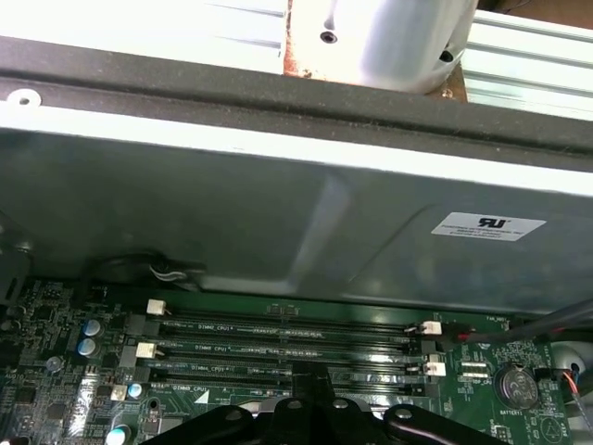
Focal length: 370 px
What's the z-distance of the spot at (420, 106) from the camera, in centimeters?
7 centimeters.

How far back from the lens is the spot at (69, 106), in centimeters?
6 centimeters.

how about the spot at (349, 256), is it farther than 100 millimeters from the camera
Yep.

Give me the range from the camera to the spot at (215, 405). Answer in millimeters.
179 millimeters.

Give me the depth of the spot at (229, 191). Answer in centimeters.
11 centimeters.

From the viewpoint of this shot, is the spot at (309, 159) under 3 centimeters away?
Nope.

